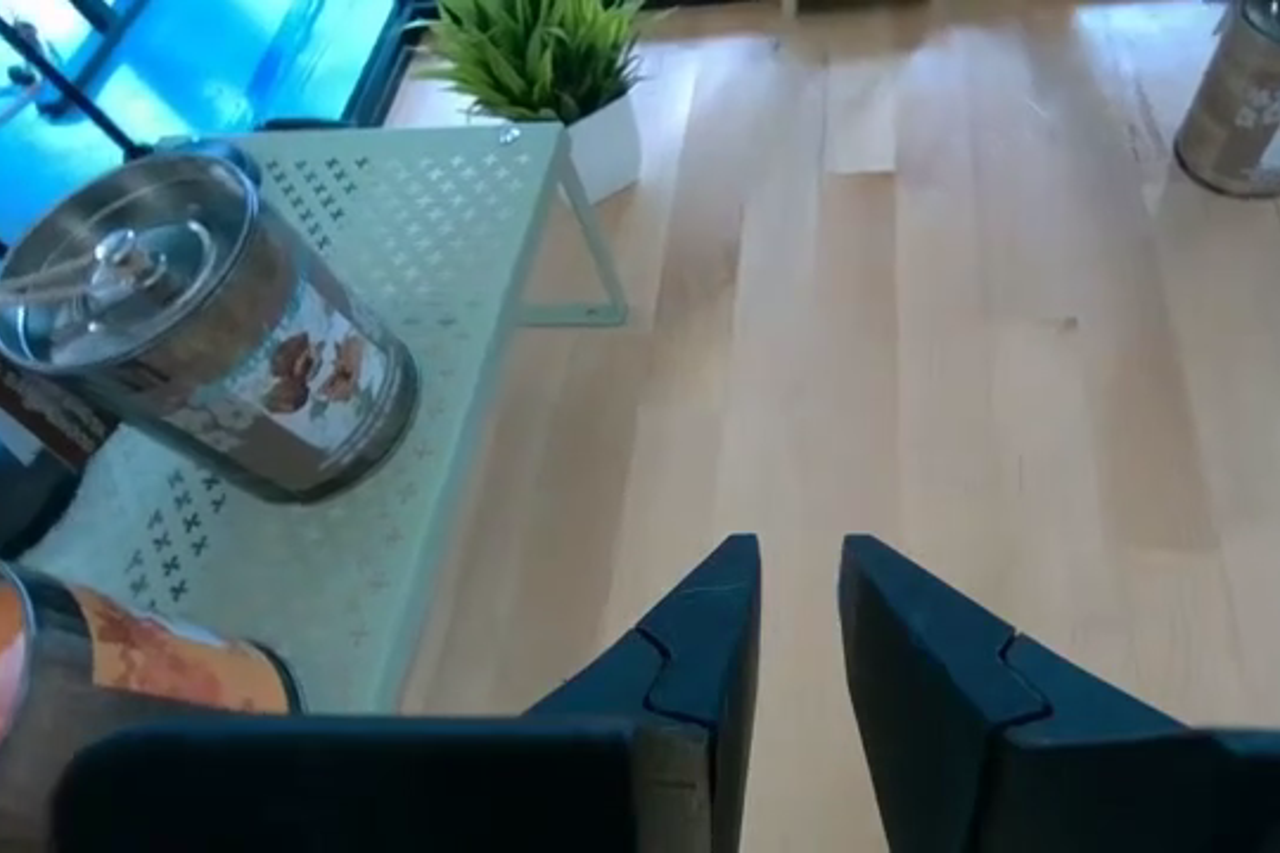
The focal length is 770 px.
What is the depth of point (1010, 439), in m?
0.386
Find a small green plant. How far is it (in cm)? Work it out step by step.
Location: (536, 55)
Edge pixels: (442, 62), (636, 62)
Span in the image = 636 − 442 = 194 px
True span ≈ 10.7 cm
Depth = focal length × true span ÷ span in the image = 770 × 10.7 ÷ 194 = 42.5 cm
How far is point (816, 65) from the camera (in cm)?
54.5
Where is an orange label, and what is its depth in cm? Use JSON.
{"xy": [162, 659], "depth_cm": 18.4}
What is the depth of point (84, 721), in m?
0.160
